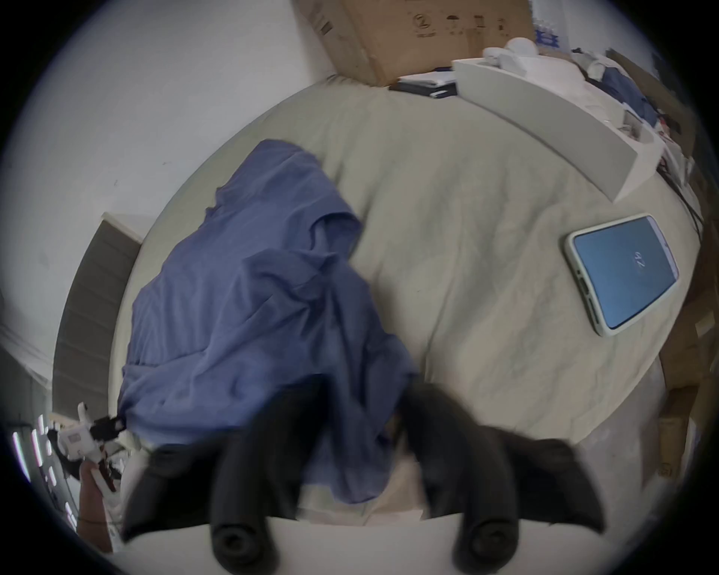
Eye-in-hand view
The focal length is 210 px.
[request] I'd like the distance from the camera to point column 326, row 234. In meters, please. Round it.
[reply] Depth: 0.16 meters.
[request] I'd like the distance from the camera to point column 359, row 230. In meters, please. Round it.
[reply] Depth: 0.16 meters.
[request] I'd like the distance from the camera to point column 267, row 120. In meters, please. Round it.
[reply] Depth: 0.52 meters.
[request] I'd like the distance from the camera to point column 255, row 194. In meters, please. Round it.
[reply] Depth: 0.24 meters.
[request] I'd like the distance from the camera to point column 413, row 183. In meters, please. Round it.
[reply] Depth: 0.17 meters.
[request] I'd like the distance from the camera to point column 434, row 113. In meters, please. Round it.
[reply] Depth: 0.21 meters.
